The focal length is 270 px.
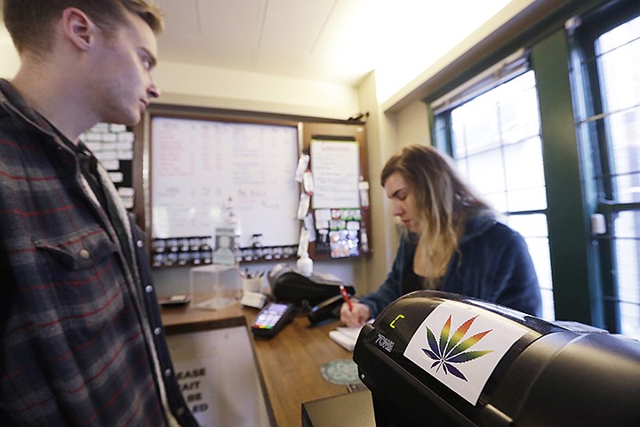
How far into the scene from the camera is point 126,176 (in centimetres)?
168

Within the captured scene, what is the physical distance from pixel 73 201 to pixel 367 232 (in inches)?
68.0

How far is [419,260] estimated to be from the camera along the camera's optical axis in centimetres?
120

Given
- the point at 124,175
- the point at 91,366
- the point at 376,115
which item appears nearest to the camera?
the point at 91,366

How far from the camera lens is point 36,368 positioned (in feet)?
1.52

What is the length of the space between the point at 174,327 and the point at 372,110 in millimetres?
1857

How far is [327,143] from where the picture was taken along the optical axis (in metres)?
2.05

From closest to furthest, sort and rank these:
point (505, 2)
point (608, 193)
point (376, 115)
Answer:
point (608, 193)
point (505, 2)
point (376, 115)

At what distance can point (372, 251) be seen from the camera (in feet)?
6.75

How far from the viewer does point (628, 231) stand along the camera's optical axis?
97 centimetres

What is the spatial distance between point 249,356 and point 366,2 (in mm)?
1912

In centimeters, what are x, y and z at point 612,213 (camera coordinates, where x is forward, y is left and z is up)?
(99, -107, 0)

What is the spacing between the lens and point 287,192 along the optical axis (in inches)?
78.4

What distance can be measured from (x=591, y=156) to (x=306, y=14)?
1465mm

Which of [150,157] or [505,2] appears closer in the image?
[505,2]

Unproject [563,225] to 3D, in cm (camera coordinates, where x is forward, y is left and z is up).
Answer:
(107, -96, -5)

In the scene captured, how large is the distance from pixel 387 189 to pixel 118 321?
3.50 feet

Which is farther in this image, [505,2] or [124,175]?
[124,175]

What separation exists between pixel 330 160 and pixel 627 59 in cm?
149

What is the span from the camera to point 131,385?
0.63 meters

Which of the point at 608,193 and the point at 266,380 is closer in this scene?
the point at 266,380

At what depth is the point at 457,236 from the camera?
3.34 ft

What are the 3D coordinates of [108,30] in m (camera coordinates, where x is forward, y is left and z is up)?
(0.66, 0.51, 0.44)
